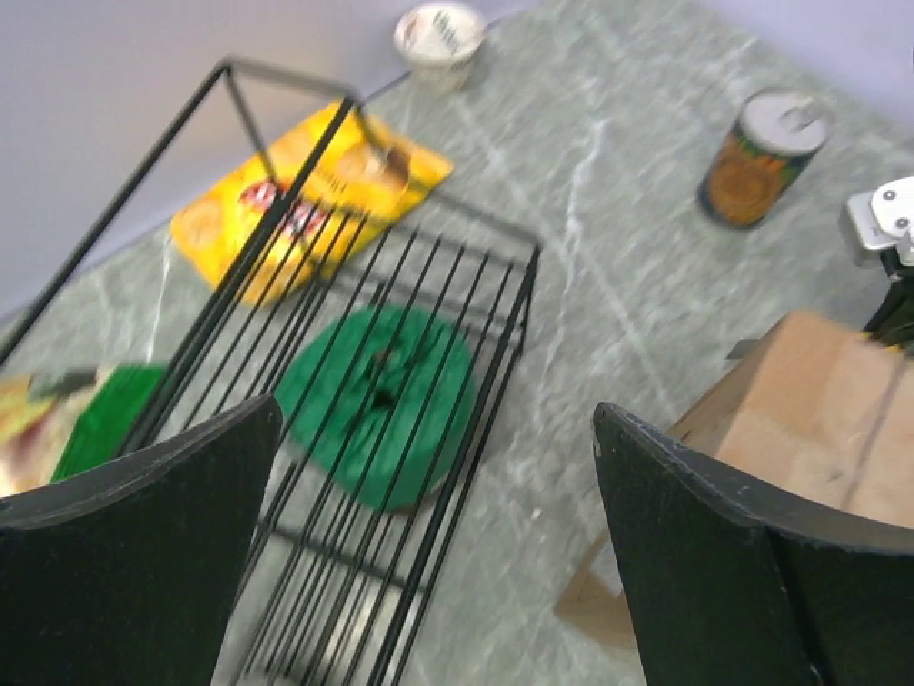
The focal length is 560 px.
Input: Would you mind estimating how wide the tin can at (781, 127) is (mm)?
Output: 69
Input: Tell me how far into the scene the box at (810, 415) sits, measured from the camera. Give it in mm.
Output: 245
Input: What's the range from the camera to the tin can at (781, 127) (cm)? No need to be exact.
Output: 47
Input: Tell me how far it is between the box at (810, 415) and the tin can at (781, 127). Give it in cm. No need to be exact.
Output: 33
